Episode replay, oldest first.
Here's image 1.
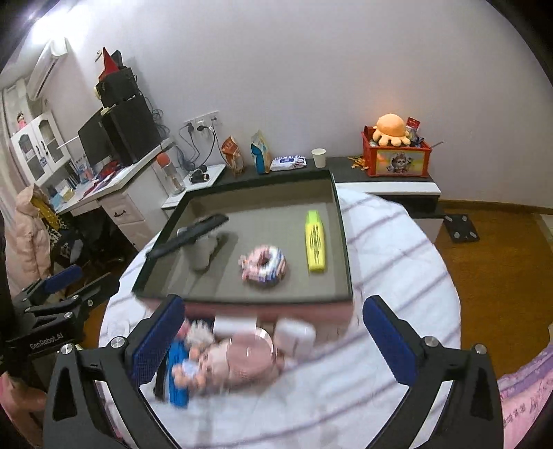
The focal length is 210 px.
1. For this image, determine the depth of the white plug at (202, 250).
Looks like 29.8 centimetres.
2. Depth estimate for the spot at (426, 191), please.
76.5 centimetres or so.
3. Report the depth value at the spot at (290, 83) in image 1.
The camera is 87.6 centimetres from the spot at (290, 83) in image 1.
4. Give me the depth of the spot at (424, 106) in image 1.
The depth is 76.5 centimetres.
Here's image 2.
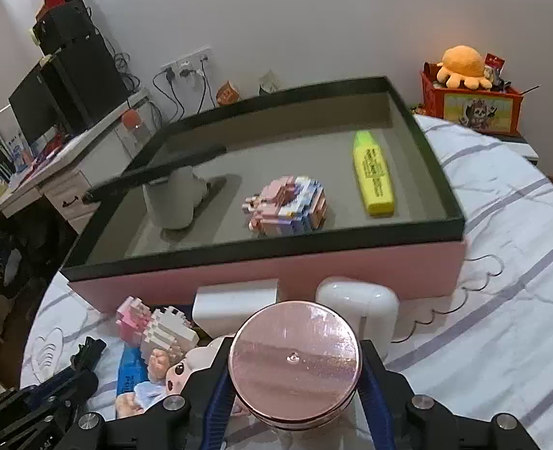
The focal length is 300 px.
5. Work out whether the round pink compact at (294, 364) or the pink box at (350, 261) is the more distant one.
The more distant is the pink box.
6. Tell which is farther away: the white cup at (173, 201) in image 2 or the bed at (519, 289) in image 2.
The white cup, it's more distant.
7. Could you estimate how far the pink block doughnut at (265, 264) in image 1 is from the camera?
Its depth is about 27.2 centimetres.
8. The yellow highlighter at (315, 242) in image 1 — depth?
Around 28.6 centimetres.
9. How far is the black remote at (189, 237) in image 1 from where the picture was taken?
26.9 centimetres, roughly.
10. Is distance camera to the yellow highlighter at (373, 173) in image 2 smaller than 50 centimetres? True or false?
True
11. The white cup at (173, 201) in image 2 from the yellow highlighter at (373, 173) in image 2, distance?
~16.6 centimetres
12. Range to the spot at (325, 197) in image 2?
It's about 24.1 centimetres away.
